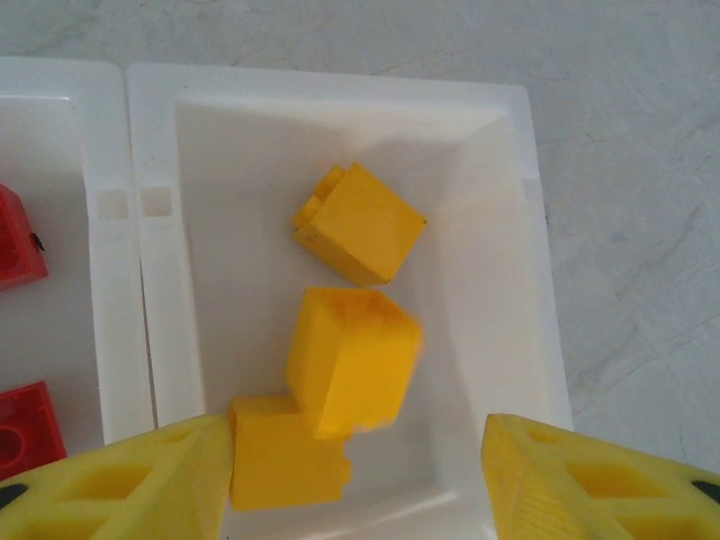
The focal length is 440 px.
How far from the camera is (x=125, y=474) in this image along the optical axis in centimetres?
7.0

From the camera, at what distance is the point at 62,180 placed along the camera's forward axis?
0.153 m

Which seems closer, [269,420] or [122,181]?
[122,181]

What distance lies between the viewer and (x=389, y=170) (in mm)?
189

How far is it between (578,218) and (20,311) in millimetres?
269

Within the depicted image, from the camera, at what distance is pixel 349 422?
0.145m

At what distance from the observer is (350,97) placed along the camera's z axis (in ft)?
0.407

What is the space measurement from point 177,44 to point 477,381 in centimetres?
18.6

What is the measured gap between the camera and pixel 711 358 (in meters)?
0.277

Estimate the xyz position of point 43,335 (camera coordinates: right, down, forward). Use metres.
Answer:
(-0.113, 0.023, 0.159)

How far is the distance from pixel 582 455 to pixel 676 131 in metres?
0.300

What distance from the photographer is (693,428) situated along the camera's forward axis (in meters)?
0.267

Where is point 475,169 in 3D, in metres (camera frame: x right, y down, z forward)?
(0.044, -0.037, 0.160)

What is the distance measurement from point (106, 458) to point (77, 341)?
0.111m

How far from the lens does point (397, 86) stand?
0.129 meters

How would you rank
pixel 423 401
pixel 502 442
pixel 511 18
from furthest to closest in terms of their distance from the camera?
pixel 511 18 → pixel 423 401 → pixel 502 442

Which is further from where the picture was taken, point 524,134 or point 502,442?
point 524,134

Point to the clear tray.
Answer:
(542, 281)
